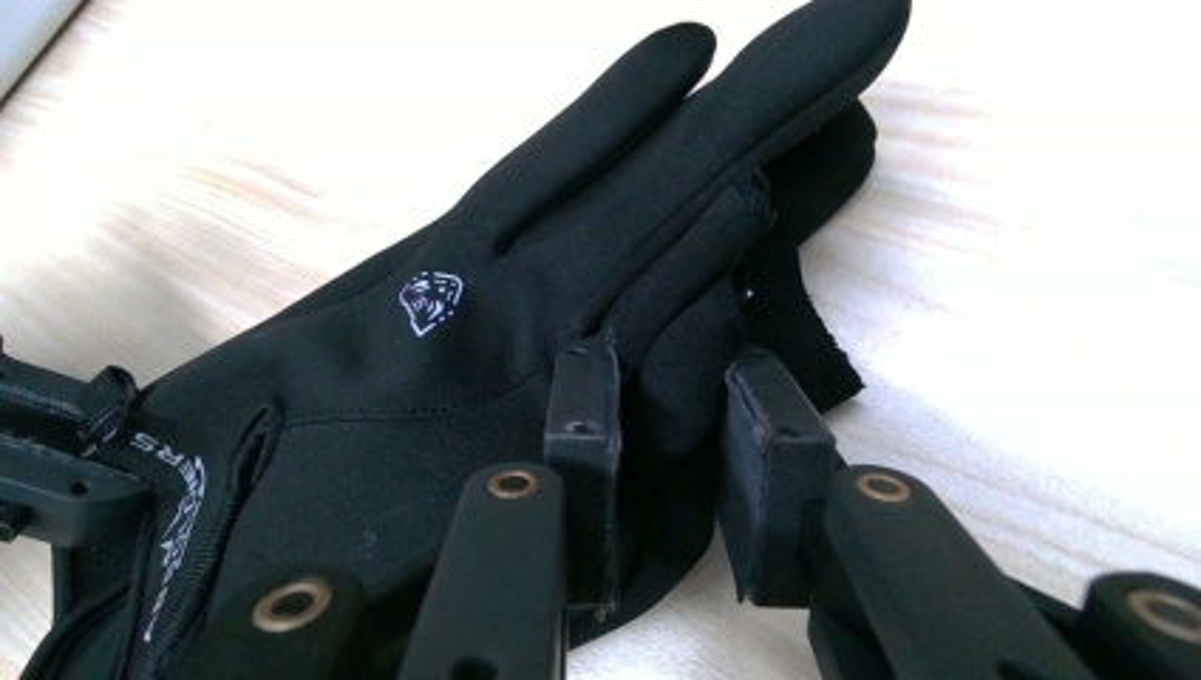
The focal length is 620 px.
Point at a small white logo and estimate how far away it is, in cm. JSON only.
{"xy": [431, 301], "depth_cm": 12.0}
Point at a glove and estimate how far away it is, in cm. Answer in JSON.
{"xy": [468, 341], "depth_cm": 11.4}
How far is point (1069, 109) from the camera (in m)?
0.129
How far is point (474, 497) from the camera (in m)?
0.066
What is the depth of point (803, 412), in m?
0.075
